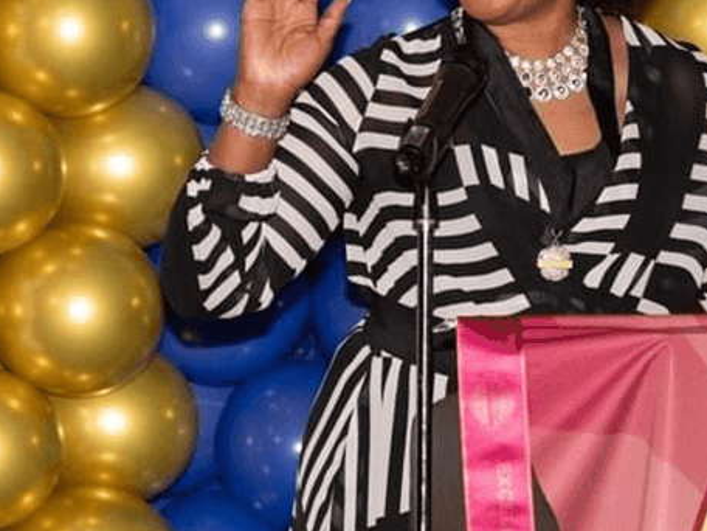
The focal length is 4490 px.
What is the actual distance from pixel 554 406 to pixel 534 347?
62 millimetres

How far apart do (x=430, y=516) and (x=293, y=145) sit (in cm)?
117

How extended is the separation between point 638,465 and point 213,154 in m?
1.32

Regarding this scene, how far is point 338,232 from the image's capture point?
7647mm

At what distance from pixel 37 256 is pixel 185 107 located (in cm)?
56

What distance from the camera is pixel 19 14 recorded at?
7087 millimetres

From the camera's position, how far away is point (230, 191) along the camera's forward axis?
5543 millimetres

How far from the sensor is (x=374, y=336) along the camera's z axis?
581 centimetres

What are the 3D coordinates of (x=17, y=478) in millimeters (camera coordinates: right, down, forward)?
(-528, 335, 7106)

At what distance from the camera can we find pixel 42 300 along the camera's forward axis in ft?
23.4

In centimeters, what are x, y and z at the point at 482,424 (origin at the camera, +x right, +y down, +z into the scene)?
(13, 15, 435)

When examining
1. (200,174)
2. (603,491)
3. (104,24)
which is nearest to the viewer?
(603,491)

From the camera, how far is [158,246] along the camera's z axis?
24.9 feet

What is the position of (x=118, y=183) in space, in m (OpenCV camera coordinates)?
(-0.38, -0.13, 7.27)

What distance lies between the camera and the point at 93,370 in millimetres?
7196

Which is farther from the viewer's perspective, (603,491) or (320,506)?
(320,506)

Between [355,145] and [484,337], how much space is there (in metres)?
1.46

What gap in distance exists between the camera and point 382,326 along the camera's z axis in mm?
5779

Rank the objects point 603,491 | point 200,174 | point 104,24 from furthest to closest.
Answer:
1. point 104,24
2. point 200,174
3. point 603,491

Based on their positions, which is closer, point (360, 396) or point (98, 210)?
point (360, 396)

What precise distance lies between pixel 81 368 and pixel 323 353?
81 cm

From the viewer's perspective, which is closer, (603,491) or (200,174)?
(603,491)

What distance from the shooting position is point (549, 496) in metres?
4.37
